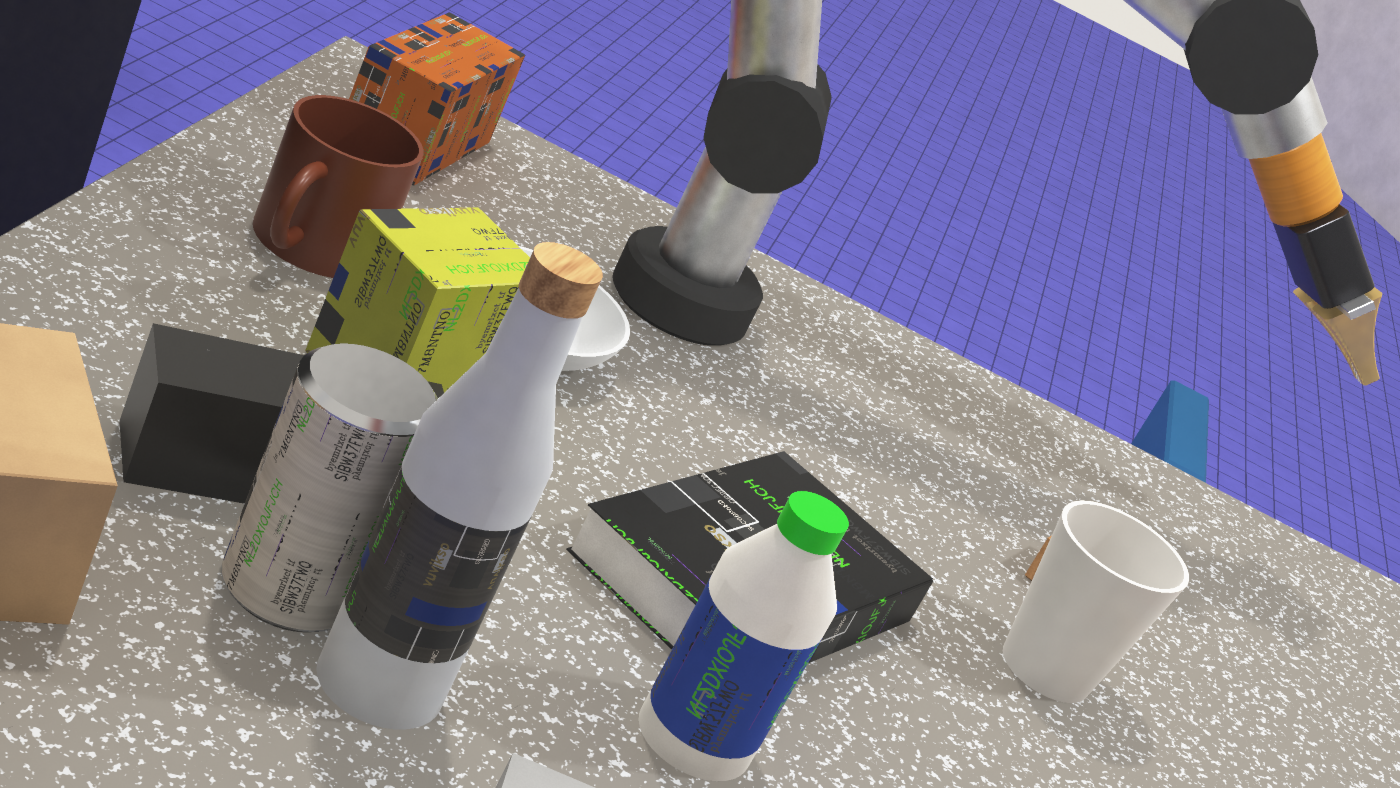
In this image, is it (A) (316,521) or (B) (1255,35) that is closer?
(A) (316,521)

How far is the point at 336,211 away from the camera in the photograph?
3.920 ft

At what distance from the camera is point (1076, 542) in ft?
3.679

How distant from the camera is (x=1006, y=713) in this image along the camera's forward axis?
1129 mm

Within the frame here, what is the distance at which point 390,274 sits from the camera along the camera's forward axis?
1082 mm

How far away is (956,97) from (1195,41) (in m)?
3.102

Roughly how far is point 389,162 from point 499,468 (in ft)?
1.509

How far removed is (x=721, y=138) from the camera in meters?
1.283

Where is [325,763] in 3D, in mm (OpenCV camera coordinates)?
(-160, 158, 871)

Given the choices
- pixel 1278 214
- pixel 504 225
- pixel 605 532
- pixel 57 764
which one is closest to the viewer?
pixel 57 764

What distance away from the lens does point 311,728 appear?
885mm

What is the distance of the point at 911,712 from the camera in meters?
1.090

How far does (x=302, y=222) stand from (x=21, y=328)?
1.024 ft

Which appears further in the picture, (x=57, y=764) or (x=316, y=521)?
(x=316, y=521)

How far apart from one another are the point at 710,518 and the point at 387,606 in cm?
27.1

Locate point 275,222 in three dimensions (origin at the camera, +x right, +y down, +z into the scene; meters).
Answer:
(-0.242, -0.098, 1.163)

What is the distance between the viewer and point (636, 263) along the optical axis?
1.339 metres
